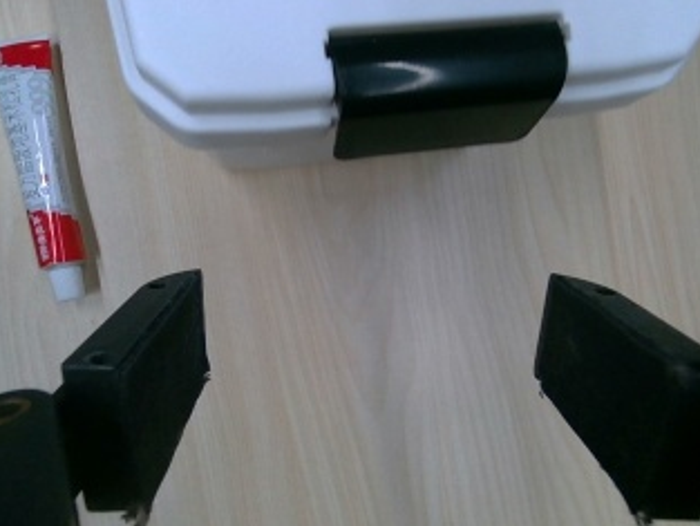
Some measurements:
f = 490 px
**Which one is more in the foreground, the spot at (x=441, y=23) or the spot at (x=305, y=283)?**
spot at (x=441, y=23)

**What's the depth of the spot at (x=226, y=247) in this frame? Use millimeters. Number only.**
265

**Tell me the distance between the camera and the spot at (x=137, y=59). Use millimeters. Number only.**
119

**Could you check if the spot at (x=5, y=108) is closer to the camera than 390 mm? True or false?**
True

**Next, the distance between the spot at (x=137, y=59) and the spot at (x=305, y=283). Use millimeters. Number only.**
170

